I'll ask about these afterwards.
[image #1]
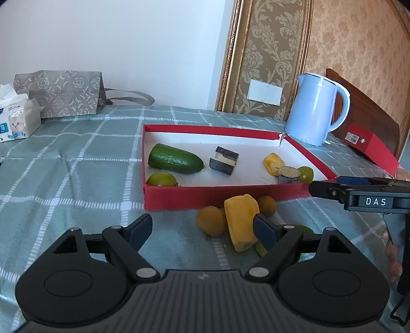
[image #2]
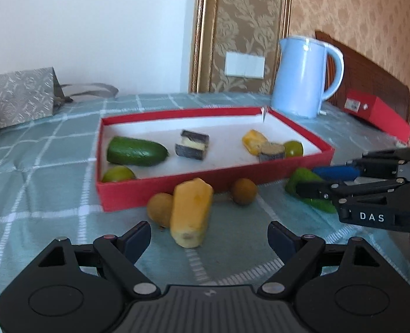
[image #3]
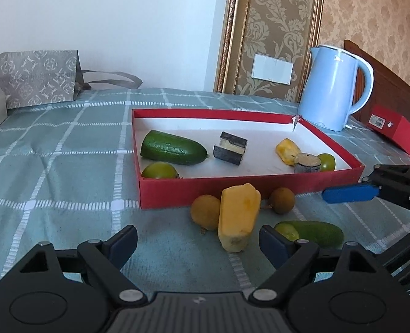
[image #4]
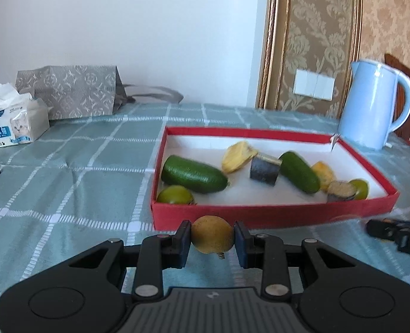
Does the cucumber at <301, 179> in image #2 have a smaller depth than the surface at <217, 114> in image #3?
Yep.
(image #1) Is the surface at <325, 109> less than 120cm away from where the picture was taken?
Yep.
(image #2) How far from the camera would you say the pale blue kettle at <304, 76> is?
About 52.9cm.
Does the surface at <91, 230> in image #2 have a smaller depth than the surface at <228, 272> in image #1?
Nope.
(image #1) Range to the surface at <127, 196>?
About 20.9cm.
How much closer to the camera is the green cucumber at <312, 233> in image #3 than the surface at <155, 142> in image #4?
20.2cm.
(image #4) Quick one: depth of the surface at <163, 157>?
About 30.7cm.
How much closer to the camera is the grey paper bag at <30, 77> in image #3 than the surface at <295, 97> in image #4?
35.5cm.
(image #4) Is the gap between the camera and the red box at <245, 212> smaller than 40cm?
Yep.
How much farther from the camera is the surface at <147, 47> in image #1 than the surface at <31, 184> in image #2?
41.8cm.
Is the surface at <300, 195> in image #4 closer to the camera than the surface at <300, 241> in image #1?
Nope.
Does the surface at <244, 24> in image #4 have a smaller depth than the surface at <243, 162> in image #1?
Nope.
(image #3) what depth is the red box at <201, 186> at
About 19.9cm.
